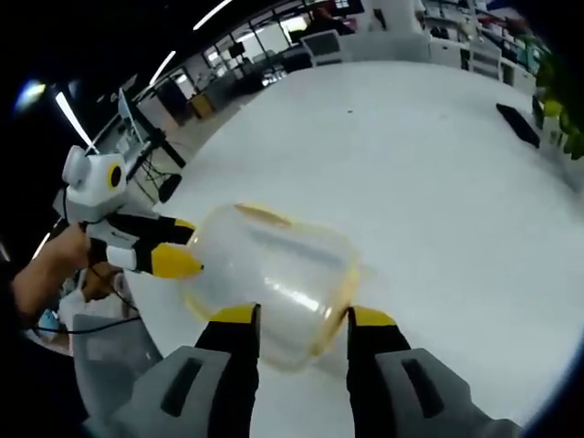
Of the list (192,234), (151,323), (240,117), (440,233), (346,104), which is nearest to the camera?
(440,233)

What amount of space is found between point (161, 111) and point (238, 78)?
225.4 cm

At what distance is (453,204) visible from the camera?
17.9cm

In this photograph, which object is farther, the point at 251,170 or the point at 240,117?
the point at 240,117

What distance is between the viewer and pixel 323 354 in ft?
0.505

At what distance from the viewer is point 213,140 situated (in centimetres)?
56.1

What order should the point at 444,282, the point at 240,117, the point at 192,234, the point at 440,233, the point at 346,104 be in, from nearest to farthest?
the point at 444,282 < the point at 440,233 < the point at 192,234 < the point at 346,104 < the point at 240,117

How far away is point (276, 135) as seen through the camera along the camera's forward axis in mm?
402

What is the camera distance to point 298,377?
5.69 inches

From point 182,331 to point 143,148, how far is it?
57.5 centimetres

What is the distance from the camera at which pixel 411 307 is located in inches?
5.78

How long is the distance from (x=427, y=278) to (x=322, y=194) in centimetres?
16.8

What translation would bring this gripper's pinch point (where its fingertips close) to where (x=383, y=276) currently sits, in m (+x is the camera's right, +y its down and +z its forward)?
(0.071, -0.002, 0.046)

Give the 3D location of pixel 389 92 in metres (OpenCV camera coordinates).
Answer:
(0.225, -0.328, 0.370)

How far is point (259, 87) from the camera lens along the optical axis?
3.840 metres

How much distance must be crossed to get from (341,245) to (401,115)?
0.975 ft

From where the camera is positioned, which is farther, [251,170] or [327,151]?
[251,170]

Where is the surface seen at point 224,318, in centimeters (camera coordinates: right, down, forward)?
(-3.9, 5.0, 8.5)

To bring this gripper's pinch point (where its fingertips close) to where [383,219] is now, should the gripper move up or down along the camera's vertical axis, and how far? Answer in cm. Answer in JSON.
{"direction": "up", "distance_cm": 5.9}

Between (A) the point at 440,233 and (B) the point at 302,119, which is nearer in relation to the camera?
(A) the point at 440,233

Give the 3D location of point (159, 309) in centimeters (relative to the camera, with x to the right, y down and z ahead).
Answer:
(-25.2, 15.6, 25.1)

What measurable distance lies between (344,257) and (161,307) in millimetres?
319

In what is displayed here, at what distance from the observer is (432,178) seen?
0.684 ft

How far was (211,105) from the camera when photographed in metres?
3.741

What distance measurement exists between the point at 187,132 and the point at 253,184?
191.42 inches

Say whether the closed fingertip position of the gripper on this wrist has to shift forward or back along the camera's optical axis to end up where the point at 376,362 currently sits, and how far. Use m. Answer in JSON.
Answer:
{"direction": "back", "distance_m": 0.077}

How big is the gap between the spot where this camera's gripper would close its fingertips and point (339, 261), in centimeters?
7.0
